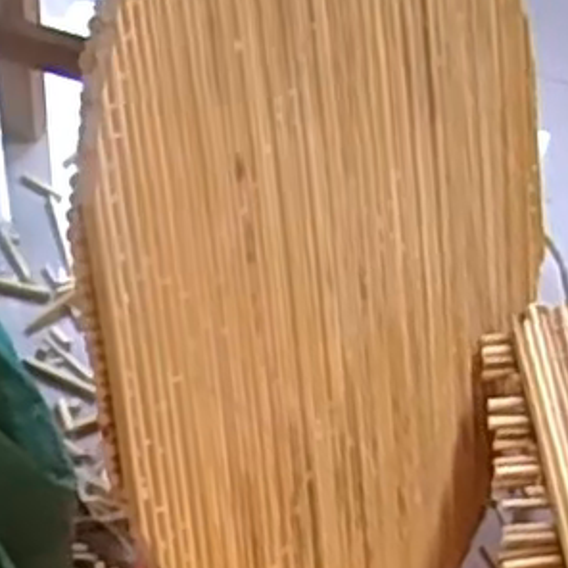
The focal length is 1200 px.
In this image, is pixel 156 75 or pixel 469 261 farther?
pixel 469 261

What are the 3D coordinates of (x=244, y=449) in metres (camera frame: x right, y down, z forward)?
(-0.022, 0.091, 0.656)

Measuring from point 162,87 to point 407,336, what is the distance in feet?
1.038

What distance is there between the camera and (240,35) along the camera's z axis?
63.8cm

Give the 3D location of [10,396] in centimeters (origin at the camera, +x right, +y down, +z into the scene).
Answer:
(-19.3, 7.9, 84.1)

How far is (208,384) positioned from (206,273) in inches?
2.28

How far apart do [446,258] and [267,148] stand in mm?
259

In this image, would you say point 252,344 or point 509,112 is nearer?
point 252,344

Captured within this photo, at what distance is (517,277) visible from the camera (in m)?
0.990

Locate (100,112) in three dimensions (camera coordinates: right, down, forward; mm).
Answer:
(-84, -78, 550)

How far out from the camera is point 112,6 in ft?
1.834

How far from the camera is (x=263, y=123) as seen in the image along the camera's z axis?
66.1 cm

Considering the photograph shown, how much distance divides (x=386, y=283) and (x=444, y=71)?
0.171m

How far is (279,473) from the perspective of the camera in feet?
2.270

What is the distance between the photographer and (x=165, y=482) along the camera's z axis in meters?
0.594

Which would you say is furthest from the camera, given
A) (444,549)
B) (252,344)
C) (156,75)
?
(444,549)

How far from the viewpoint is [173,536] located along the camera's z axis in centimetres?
60.1

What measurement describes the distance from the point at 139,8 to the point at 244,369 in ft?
0.652

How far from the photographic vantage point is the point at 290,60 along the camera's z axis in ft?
2.246

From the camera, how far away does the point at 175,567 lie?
1.981ft

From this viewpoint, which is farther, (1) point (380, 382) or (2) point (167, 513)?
(1) point (380, 382)

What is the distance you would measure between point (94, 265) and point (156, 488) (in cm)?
11.7

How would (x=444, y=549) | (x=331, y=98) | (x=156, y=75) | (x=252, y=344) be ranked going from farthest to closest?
(x=444, y=549)
(x=331, y=98)
(x=252, y=344)
(x=156, y=75)
